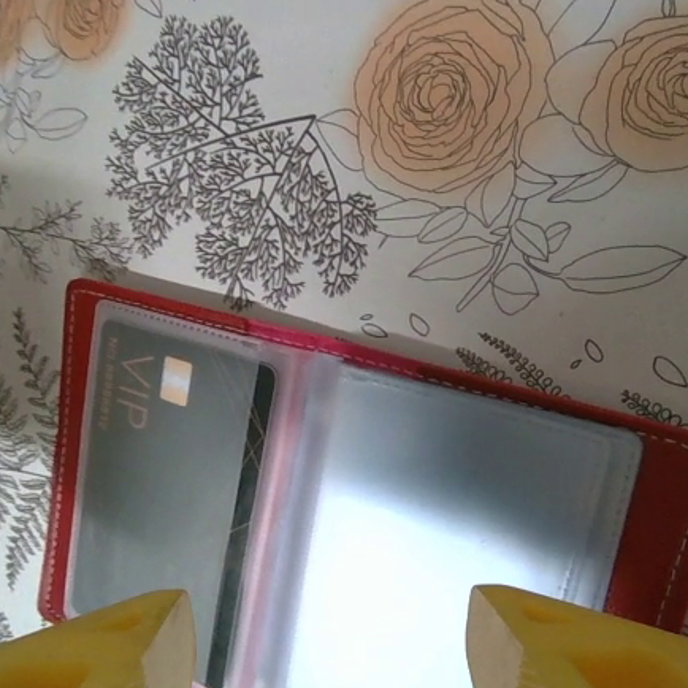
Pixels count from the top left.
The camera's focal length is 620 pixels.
- jaw tips to the red card holder located at (374, 525) forward along the tool axis (centimetres): 4.2
- the red card holder located at (374, 525) lateral displacement from the fingertips (centimetres; count right as positive): 1.1
